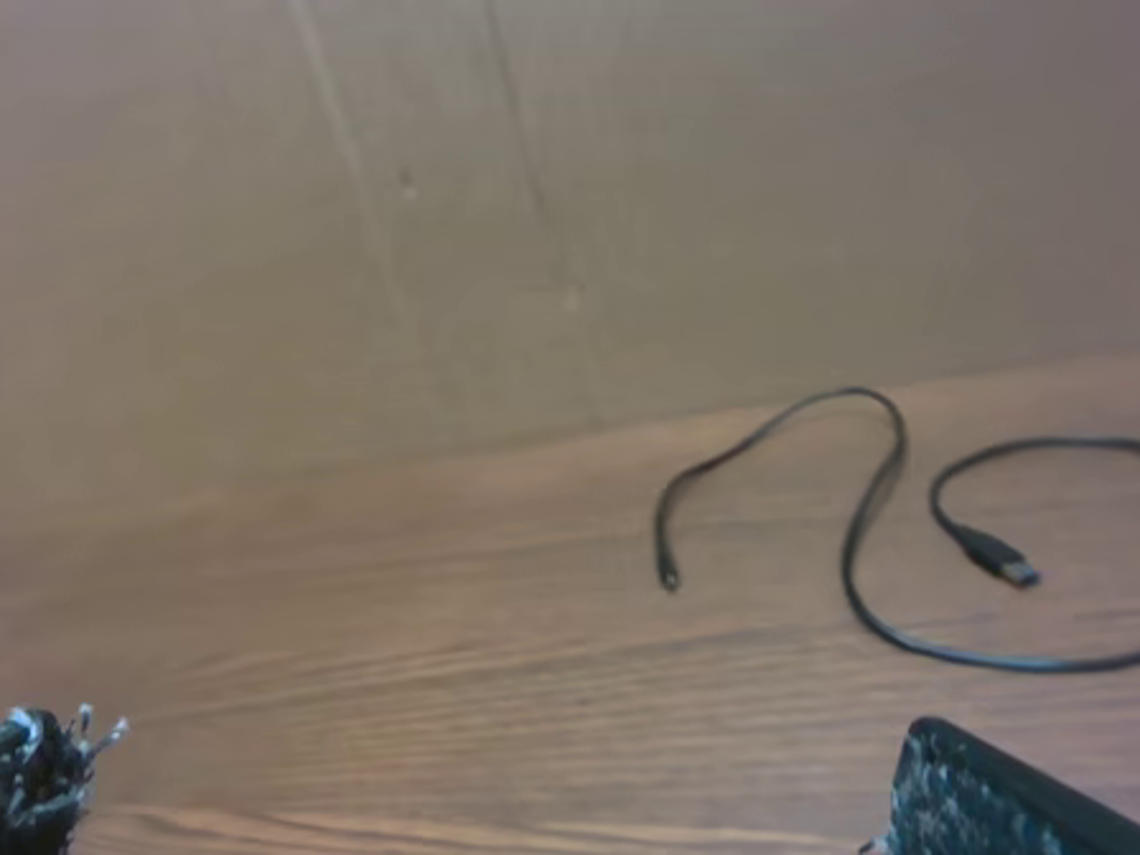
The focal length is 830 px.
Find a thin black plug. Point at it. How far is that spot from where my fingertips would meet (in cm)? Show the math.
Where the fingertips would meet: pixel (495, 757), depth ~ 9.5 cm
Thin black plug: pixel (993, 556), depth ~ 40.2 cm
Forward = object depth - fingertip depth = 40.2 - 9.5 = 30.7 cm
Right of the fingertips ~ 24.3 cm
Down from the fingertips ~ 1.5 cm
Straight-line distance = sqrt(forward**2 + right**2 + down**2) = sqrt(30.7**2 + 24.3**2 + 1.5**2) = 39.2 cm
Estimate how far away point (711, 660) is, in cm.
40.8
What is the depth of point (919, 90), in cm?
50.6
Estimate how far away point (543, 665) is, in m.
0.442
